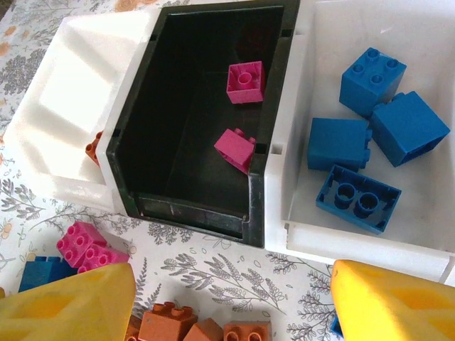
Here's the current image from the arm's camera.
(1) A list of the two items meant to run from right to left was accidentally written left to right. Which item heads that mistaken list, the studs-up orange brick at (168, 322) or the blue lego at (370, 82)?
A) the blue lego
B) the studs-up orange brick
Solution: B)
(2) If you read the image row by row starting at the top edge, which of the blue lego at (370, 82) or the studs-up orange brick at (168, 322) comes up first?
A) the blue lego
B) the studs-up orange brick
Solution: A)
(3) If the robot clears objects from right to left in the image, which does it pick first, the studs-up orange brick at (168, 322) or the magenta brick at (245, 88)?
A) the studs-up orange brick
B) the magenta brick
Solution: B)
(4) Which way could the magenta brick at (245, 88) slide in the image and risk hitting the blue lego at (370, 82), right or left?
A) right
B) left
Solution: A)
